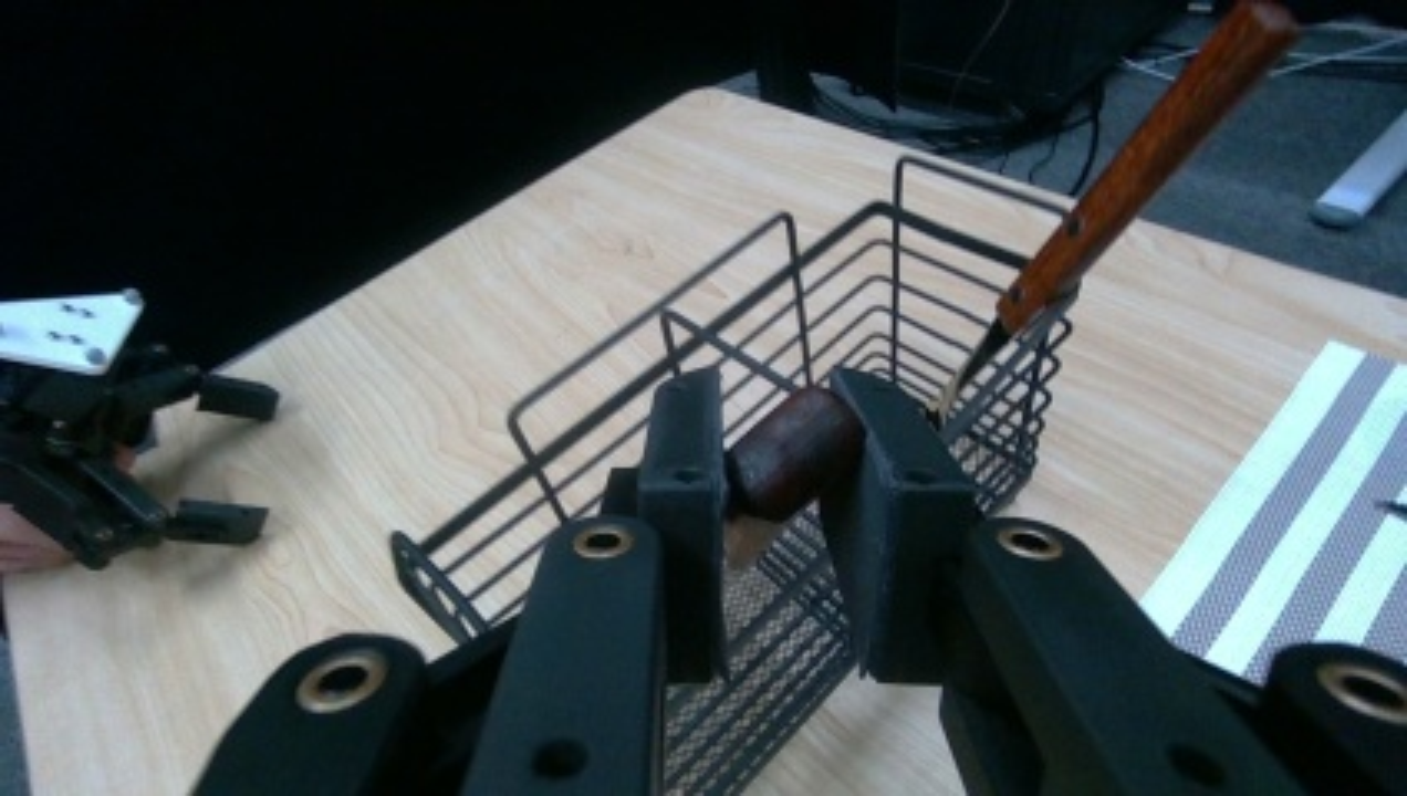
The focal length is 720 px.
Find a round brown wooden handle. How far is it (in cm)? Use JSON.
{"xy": [1252, 38], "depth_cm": 15.8}
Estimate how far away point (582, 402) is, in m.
0.40
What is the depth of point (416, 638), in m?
0.32
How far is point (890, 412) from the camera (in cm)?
9.3
